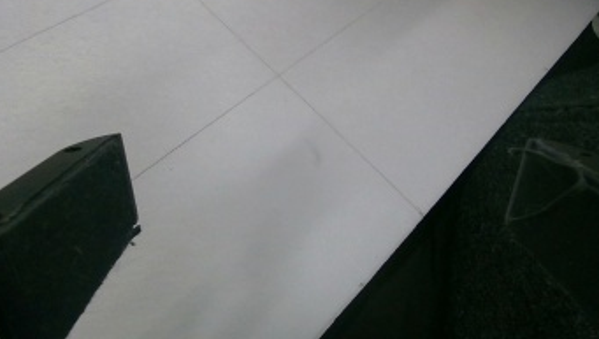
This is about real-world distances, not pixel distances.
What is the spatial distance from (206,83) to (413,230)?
0.428 feet

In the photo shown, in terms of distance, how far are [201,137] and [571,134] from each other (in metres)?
0.21

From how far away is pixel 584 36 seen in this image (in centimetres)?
30.0

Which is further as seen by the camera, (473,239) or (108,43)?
(473,239)

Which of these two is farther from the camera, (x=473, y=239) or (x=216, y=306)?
(x=473, y=239)

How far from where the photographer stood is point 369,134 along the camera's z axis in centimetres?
20.7

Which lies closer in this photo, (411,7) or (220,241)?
(220,241)

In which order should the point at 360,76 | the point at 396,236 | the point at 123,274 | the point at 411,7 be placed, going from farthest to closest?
the point at 411,7 > the point at 360,76 > the point at 396,236 > the point at 123,274

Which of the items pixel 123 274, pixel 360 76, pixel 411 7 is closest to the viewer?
pixel 123 274

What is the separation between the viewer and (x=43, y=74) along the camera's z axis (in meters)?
0.18

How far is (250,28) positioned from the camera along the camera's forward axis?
220mm

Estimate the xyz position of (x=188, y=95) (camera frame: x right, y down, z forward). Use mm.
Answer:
(-56, -37, 194)

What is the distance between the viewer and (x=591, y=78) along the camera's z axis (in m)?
0.26

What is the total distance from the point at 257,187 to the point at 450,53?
0.16m

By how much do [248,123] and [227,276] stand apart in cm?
7.7

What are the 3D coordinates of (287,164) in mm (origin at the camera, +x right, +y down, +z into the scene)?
(-6, -2, 189)

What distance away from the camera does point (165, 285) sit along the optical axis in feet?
0.51

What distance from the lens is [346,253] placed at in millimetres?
177

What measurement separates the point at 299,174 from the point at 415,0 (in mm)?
155

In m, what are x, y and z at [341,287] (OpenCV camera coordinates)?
(0.019, 0.053, 0.170)

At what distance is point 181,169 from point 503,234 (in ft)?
0.59

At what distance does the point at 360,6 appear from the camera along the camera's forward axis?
0.807 ft

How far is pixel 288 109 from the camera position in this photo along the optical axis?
0.666 feet
